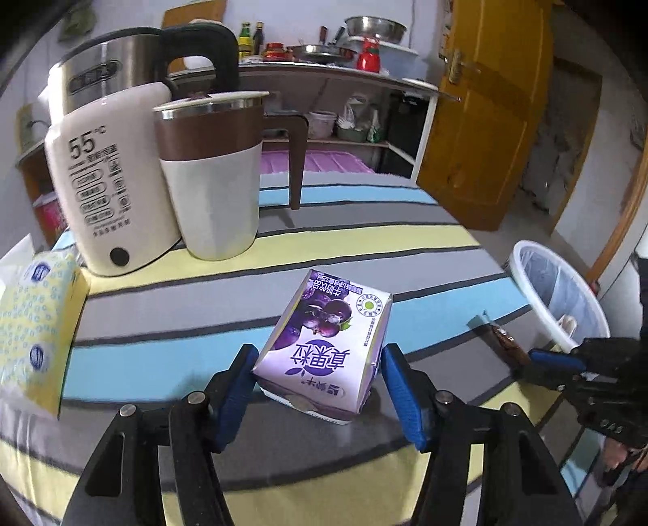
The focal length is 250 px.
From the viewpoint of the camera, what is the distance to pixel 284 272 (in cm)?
20.8

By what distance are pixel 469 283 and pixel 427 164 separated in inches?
41.30

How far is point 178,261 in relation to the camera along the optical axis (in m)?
0.203

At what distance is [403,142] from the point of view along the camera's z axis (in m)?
1.002

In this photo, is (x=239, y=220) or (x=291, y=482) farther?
(x=239, y=220)

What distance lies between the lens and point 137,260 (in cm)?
18.4

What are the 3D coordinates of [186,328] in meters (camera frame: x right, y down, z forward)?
(-0.096, 0.033, 0.157)

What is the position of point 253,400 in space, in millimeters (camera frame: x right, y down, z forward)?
(-39, 69, 130)

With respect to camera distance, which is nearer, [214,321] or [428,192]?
[214,321]

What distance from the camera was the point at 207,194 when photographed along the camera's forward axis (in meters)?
0.158

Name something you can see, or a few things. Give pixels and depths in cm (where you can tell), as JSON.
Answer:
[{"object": "yellow tissue pack", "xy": [37, 324]}, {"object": "purple drink carton", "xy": [324, 344], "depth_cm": 11.5}, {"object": "cream kettle", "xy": [105, 190]}, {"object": "sachet", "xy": [502, 336], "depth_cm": 16.1}, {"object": "brown-and-white mug", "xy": [214, 190], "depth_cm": 15.8}]

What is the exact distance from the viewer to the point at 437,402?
0.072 m

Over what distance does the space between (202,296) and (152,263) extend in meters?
0.078

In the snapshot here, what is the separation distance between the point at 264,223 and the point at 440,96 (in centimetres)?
92.9

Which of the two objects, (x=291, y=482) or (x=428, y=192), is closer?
(x=291, y=482)

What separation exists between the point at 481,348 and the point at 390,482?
0.423 ft

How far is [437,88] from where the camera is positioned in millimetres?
630

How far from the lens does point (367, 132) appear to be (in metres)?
1.017
